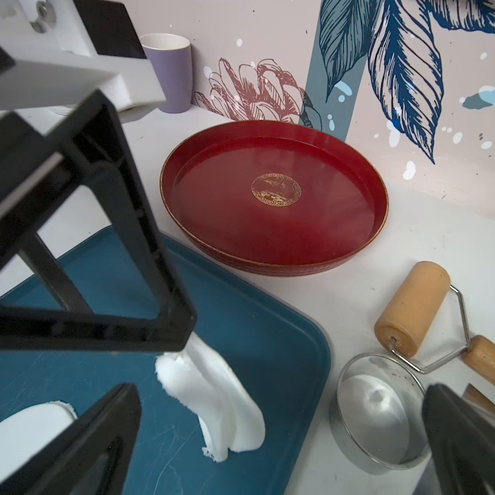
In this image, the wooden rolling pin sits on the gripper's right.
For the fingertips to be even with the wooden rolling pin, the arm must advance 0.130 meters.
